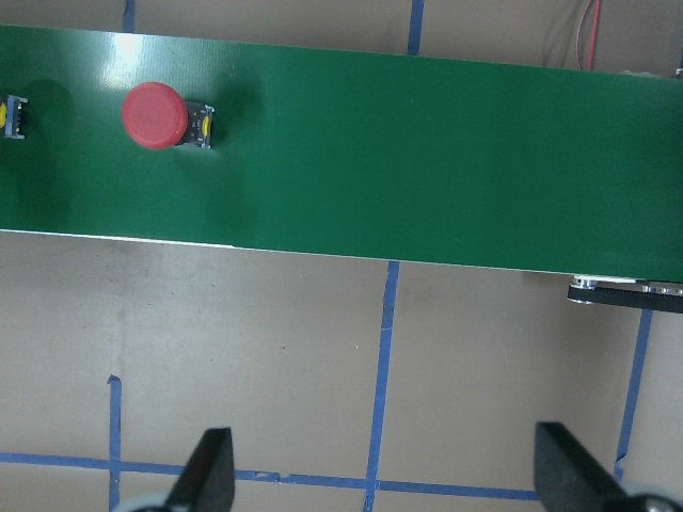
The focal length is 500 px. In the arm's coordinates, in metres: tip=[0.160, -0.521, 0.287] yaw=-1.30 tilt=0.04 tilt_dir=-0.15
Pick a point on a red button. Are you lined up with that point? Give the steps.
Red button: at (148, 115)
Spot straight below the gripper: (355, 299)
Error right in the picture ≈ -0.129 m
Error up in the picture ≈ 0.137 m
Picture right, in the arm's axes = (cos(yaw), sin(yaw)) = (cos(-1.30), sin(-1.30)) = (0.267, -0.964)
Picture up, in the arm's axes = (-sin(yaw), cos(yaw)) = (0.964, 0.267)
Move = error right · picture right + error up · picture up = -0.129 · (0.267, -0.964) + 0.137 · (0.964, 0.267) = (0.098, 0.161) m
New position = tip + move = (0.160, -0.521) + (0.098, 0.161) = (0.258, -0.360) m
Length of the move = √(0.098² + 0.161²) = 0.188 m
Lined up (within 0.02 m)? 0.188 ≥ 0.02, so no
